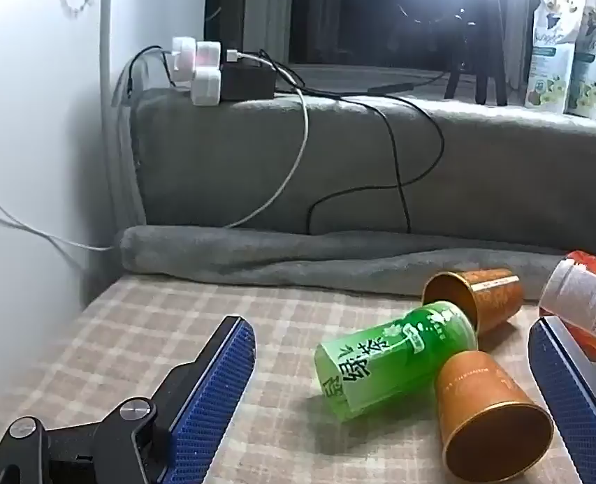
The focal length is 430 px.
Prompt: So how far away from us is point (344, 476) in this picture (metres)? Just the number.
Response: 0.255

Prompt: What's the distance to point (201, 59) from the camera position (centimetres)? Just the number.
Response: 45.7

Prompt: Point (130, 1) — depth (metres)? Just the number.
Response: 0.496

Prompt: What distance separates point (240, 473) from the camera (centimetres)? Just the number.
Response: 26.0

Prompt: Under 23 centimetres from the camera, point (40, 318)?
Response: no

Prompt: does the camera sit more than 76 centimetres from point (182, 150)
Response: no

